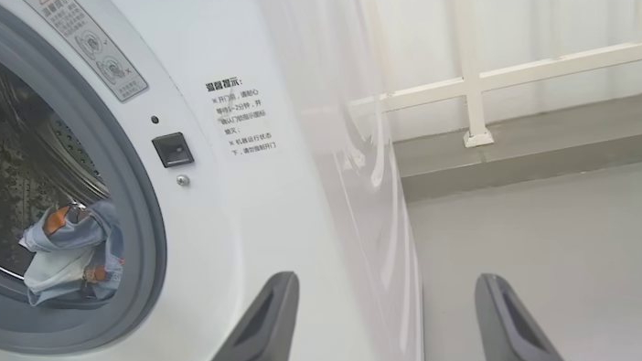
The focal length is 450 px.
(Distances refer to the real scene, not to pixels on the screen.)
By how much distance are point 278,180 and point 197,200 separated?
70 mm

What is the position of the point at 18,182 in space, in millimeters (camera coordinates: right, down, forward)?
(-383, 3, 609)

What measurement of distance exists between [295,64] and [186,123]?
7.9cm

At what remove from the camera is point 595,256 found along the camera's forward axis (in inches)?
26.05

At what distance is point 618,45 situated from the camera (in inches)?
32.03

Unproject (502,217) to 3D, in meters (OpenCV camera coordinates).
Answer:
(0.351, 0.070, 0.825)

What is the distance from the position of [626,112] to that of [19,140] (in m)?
1.059

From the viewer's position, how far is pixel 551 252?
70.4 cm

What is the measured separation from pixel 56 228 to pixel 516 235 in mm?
686

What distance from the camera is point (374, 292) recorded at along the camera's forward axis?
13.67 inches

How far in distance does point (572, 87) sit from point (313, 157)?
2.871 ft

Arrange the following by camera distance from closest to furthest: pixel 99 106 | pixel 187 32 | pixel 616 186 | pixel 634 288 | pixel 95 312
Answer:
pixel 187 32
pixel 99 106
pixel 95 312
pixel 634 288
pixel 616 186

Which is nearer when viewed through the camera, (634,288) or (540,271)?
(634,288)

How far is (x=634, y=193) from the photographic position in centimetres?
75.4

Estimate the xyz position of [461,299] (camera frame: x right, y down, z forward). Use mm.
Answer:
(224, 189, 680)

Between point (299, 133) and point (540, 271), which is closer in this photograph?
point (299, 133)

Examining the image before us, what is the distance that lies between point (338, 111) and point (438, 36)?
24.82 inches

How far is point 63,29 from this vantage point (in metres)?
0.274

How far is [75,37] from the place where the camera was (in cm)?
27.4

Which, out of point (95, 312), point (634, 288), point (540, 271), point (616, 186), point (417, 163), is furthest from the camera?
point (417, 163)

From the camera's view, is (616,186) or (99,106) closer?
(99,106)

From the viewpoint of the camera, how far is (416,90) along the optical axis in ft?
2.981

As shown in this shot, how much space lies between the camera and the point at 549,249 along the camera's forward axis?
0.709 meters
